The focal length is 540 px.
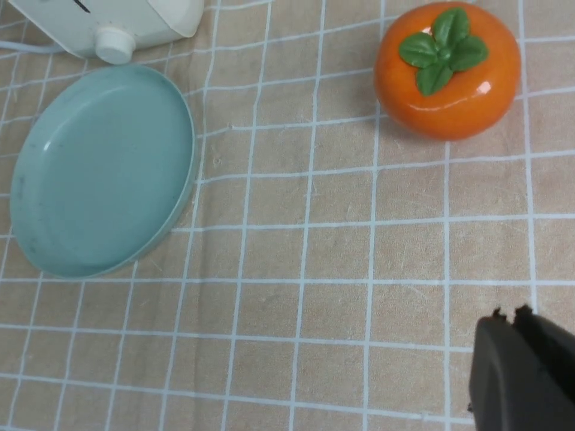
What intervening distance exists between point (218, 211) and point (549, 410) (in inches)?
13.76

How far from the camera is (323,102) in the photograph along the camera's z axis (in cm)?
40.7

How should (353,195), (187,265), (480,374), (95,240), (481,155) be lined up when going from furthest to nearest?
1. (95,240)
2. (187,265)
3. (353,195)
4. (481,155)
5. (480,374)

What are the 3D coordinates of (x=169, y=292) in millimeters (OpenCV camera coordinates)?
(-89, 58, 411)

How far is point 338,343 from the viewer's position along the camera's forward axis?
34.6 cm

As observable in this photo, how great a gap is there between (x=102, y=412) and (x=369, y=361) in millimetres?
207

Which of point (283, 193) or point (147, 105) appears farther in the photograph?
point (147, 105)

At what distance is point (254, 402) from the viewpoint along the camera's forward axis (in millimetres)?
357

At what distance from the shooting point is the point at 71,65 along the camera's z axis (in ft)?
1.768

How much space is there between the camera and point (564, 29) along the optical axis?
34.9 centimetres

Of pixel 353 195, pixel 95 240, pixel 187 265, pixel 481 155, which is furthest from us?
pixel 95 240

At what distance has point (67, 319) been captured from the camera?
44.4 centimetres

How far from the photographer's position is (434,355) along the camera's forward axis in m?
0.320

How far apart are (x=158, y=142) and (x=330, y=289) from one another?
20.1 cm

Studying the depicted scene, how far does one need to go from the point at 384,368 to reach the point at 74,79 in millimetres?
401

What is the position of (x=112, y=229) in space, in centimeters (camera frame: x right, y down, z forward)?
(-14.4, 1.2, 45.0)

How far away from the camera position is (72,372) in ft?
1.393

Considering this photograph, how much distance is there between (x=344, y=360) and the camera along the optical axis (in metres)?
0.341

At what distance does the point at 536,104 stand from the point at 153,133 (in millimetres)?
296

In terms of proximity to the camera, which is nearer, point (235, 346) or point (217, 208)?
point (235, 346)

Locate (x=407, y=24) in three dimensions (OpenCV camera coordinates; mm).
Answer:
(72, -115, 330)

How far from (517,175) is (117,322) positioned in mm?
307
